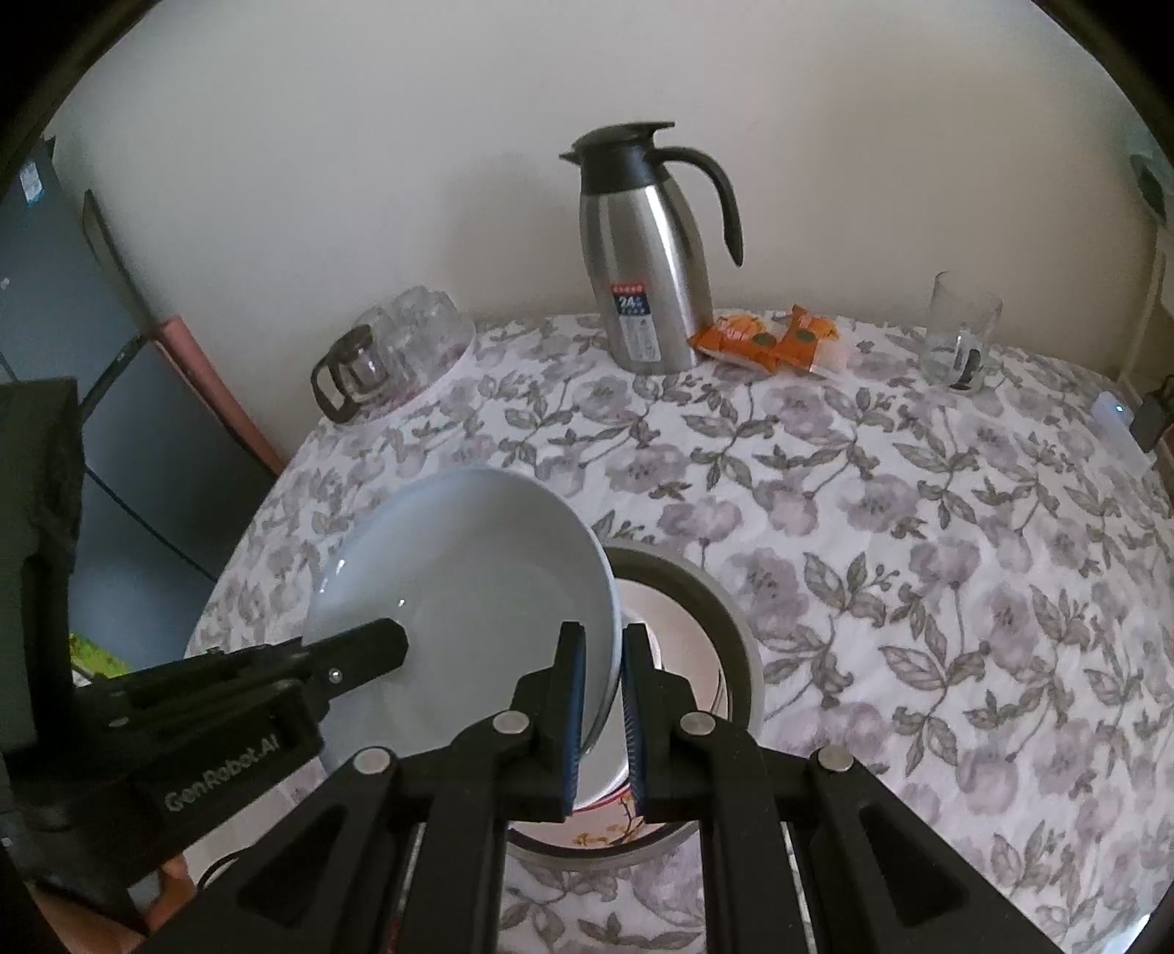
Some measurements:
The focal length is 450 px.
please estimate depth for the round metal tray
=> It's 302 millimeters away.
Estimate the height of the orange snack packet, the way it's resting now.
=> It stands 44 millimeters high.
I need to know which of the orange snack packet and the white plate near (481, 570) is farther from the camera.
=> It's the orange snack packet.
